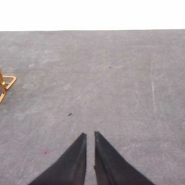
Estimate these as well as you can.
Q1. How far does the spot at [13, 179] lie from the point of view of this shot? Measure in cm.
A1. 22.2 cm

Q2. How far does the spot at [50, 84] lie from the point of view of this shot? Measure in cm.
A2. 39.1 cm

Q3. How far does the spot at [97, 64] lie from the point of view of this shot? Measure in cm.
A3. 46.7 cm

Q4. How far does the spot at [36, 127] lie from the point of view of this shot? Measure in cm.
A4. 29.1 cm

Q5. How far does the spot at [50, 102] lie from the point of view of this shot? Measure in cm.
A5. 34.2 cm

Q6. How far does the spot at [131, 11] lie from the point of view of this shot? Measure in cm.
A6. 65.4 cm

